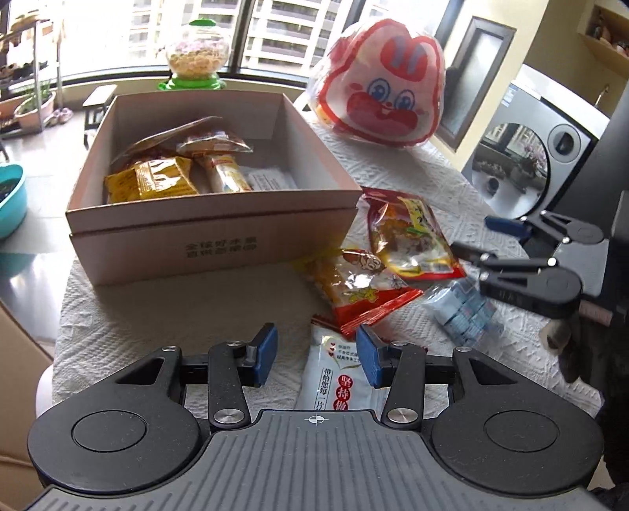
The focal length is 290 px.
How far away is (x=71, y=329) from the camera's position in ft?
0.446

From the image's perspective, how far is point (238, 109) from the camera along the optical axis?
11.67 inches

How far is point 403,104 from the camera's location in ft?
1.263

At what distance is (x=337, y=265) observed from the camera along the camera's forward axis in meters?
0.220

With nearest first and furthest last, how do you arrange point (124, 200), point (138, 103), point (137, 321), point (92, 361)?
point (92, 361)
point (137, 321)
point (124, 200)
point (138, 103)

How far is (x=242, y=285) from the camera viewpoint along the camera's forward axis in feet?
0.666

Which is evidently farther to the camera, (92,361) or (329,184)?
(329,184)

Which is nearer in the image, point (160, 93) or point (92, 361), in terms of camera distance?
point (92, 361)

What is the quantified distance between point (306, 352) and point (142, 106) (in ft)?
0.950

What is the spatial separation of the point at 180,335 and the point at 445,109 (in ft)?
6.932

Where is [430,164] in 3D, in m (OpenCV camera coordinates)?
(0.193, -0.159, 0.450)

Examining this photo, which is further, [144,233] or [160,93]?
[160,93]

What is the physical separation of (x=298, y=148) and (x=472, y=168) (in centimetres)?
153.9

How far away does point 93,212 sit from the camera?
0.126 meters

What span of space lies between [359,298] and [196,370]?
13.2cm

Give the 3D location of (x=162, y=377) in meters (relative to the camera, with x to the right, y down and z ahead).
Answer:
(-0.044, 0.034, 0.072)

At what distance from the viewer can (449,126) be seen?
167.4 centimetres

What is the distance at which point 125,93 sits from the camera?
4.577ft

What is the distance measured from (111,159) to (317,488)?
0.305 metres

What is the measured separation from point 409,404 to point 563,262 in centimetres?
20.1

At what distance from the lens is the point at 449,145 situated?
66.48 inches

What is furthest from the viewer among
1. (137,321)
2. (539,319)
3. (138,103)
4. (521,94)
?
(521,94)

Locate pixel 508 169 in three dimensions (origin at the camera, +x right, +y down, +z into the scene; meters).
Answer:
(0.971, -0.453, 1.200)
